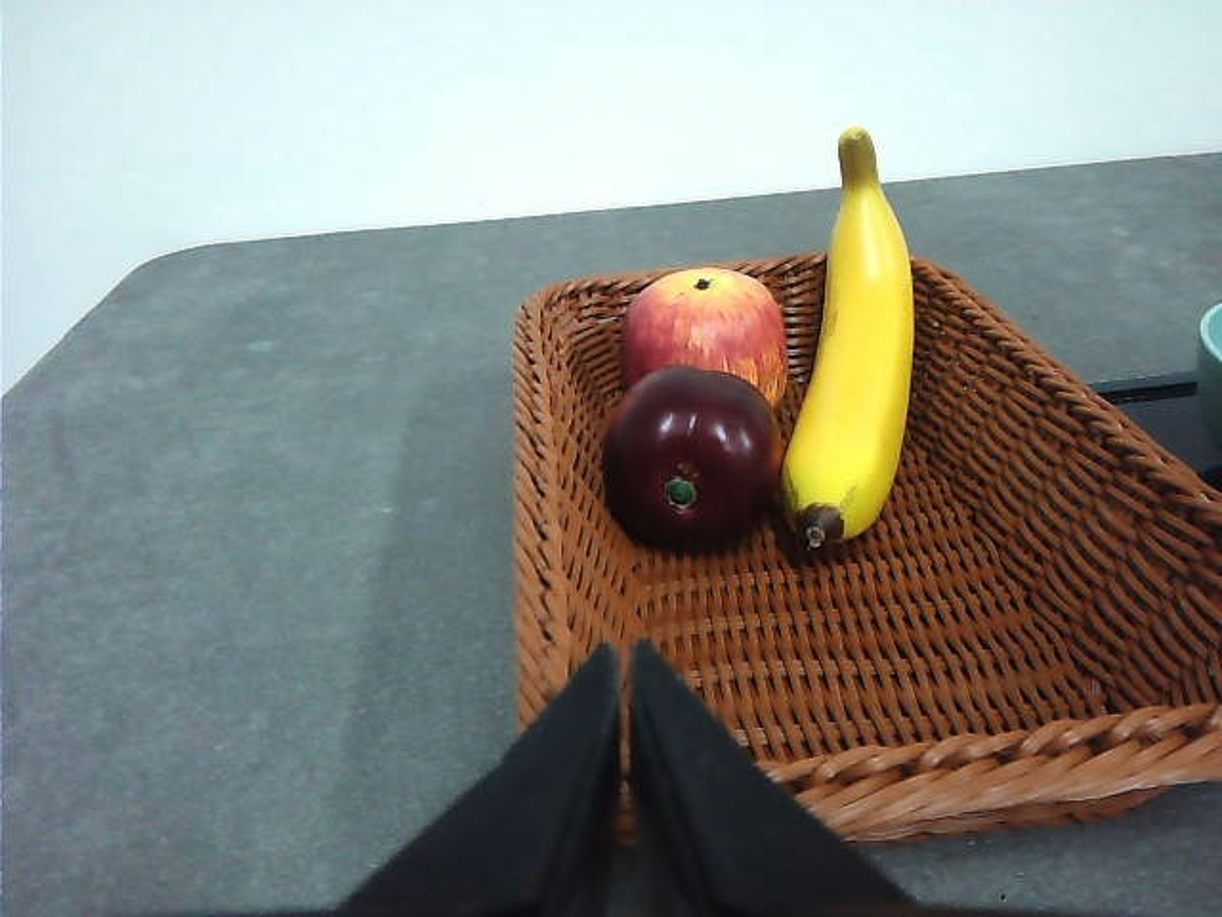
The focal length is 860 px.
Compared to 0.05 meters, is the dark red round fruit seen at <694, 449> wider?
Yes

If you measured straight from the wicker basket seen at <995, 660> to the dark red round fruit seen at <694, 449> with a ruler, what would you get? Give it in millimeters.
~114 millimeters

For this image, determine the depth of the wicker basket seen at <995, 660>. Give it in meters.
~0.268 meters

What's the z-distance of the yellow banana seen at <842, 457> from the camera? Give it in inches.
~11.7 inches

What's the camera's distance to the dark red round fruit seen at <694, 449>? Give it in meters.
~0.288 meters

